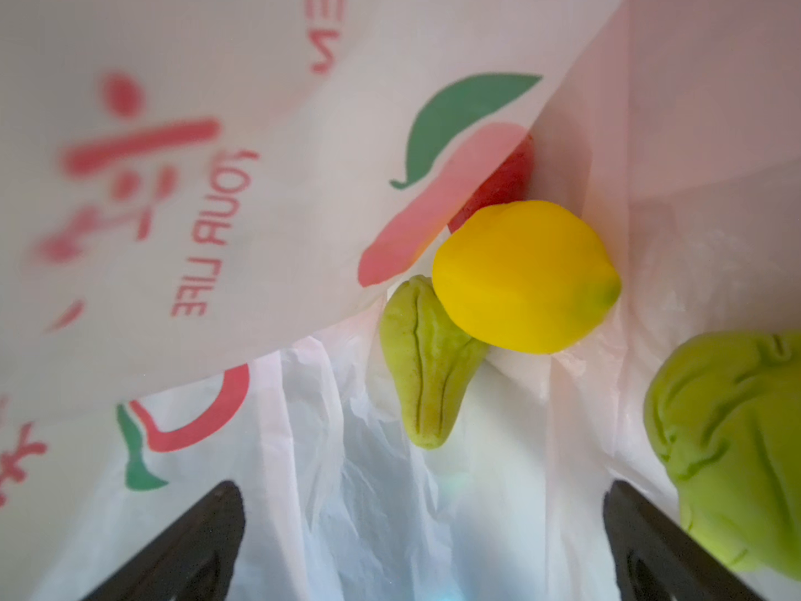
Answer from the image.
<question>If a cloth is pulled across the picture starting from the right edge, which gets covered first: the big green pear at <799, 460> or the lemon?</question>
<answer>The big green pear</answer>
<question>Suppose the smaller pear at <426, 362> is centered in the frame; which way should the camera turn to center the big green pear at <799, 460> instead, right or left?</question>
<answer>Right</answer>
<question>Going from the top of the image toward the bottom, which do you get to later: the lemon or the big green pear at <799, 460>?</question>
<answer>The big green pear</answer>
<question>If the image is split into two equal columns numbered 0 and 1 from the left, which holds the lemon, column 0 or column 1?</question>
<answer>Column 1</answer>
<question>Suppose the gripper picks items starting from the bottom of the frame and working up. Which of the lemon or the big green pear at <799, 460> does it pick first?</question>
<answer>The big green pear</answer>
